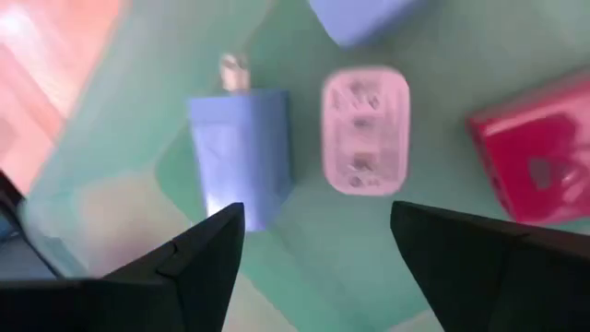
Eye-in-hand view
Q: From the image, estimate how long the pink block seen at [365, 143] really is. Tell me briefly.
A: Physically, the pink block seen at [365, 143] is about 1.6 inches in length.
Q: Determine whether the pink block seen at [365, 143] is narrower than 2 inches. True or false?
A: true
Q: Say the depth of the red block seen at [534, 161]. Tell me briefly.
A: The distance between the lens and the red block seen at [534, 161] is 4.0 inches.
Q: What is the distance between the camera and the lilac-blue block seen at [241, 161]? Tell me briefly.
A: The lilac-blue block seen at [241, 161] appears at a camera distance of 4.6 inches.
